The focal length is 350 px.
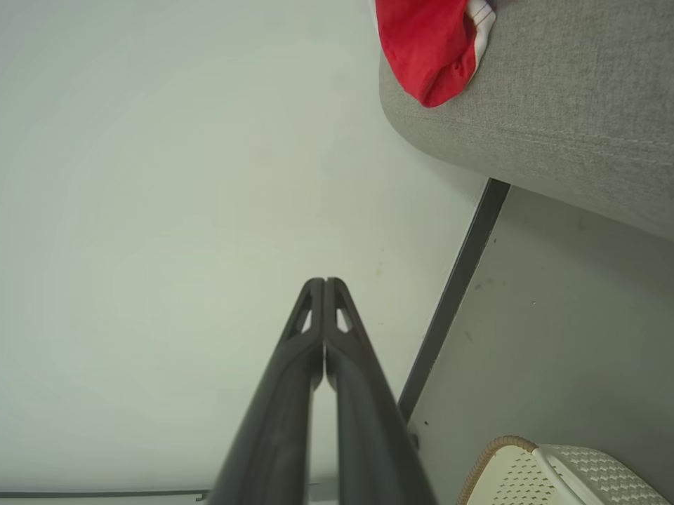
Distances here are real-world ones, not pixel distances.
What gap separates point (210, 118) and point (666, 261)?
0.603 meters

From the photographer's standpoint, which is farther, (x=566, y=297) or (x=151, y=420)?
(x=151, y=420)

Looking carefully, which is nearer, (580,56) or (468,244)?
(580,56)

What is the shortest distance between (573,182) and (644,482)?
41.5 centimetres

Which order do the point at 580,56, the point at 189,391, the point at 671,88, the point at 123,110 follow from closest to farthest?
the point at 671,88 < the point at 580,56 < the point at 123,110 < the point at 189,391

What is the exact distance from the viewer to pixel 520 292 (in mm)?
589

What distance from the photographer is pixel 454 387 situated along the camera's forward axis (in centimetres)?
71.4

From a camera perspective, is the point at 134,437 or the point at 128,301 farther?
the point at 134,437

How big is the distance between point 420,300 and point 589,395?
1.081ft

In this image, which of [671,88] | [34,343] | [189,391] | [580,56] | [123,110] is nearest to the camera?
[671,88]

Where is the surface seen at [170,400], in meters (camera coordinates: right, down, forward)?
(-0.339, 0.300, 0.678)

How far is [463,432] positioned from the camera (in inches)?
26.30

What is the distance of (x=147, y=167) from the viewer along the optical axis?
19.70 inches

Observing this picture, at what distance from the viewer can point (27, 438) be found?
25.04 inches

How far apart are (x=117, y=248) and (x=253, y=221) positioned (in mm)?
213

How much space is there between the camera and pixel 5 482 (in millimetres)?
667

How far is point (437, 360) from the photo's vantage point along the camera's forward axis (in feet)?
2.570

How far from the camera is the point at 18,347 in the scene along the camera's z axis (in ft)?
1.826

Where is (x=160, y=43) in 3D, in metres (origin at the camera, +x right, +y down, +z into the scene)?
(-0.221, -0.262, 0.445)

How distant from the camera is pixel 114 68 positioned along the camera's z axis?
0.445 m

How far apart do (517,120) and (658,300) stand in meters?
0.355

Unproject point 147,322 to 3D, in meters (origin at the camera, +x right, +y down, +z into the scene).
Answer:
(-0.333, 0.124, 0.599)

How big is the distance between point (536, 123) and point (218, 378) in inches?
26.87
